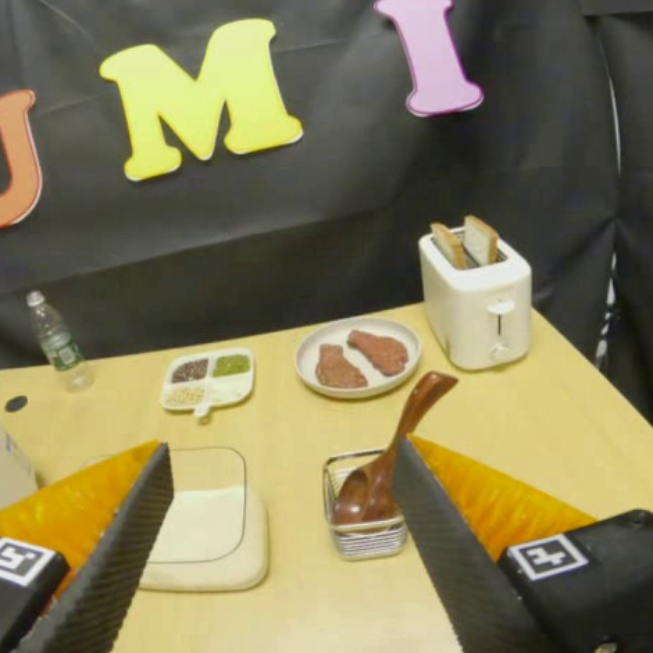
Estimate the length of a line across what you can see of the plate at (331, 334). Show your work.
Physical size ≈ 20.0 cm
Edges: (295, 357), (420, 357)
Size in the image = 420 − 295 = 125 px
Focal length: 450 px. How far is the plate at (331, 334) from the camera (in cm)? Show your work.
Distance from the camera = focal length × physical size / size in the image = 450 × 20.0 / 125 = 72.0 cm
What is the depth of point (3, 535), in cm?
7.2
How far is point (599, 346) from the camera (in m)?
1.014
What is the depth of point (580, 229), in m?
0.893
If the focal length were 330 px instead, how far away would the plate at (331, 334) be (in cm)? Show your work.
Distance from the camera = focal length × physical size / size in the image = 330 × 20.0 / 125 = 52.8 cm
